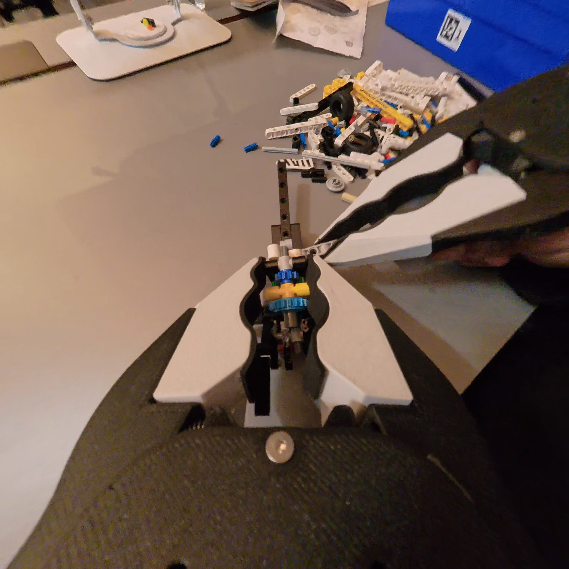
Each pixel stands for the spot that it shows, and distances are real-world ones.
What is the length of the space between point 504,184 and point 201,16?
546mm

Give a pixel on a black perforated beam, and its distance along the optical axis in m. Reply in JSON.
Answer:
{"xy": [283, 197], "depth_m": 0.193}

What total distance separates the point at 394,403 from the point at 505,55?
46.6 centimetres

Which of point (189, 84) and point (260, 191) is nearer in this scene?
point (260, 191)

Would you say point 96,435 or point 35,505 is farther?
point 35,505

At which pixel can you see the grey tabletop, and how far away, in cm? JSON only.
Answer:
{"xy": [123, 184], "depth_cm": 24.0}

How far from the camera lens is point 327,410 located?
141 mm

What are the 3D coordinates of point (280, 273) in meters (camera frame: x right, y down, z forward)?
(-0.002, -0.006, 0.132)

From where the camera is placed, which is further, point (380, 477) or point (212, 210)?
point (212, 210)

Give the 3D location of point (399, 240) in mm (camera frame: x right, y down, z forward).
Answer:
(63, -24, 130)

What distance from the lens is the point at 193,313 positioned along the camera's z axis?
92 millimetres

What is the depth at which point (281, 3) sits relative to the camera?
0.366 m

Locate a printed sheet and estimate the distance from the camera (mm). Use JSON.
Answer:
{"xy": [323, 28], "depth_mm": 359}

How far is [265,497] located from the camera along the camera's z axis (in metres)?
0.043

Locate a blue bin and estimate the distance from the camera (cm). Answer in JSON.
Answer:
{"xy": [492, 40], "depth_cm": 30.2}

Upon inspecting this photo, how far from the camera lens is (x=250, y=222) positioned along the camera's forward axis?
223mm

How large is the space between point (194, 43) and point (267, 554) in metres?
0.534

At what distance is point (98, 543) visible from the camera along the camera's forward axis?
0.038m

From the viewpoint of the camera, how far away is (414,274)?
204mm

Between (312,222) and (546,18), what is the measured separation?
0.343 meters

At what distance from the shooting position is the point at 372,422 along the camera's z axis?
6.1 cm
